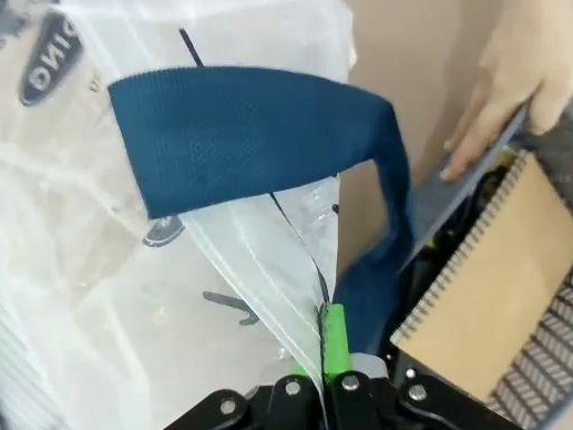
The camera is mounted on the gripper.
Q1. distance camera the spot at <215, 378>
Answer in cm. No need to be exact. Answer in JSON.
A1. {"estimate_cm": 41}

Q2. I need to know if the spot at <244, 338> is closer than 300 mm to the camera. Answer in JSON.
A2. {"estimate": false}

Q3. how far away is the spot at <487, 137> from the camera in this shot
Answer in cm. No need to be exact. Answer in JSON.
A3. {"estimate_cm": 26}

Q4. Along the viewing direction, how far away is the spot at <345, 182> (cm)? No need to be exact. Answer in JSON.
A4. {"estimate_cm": 37}

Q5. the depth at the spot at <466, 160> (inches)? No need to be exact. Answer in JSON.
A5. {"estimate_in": 11}

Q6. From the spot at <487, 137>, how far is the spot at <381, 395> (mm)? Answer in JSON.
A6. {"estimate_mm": 221}

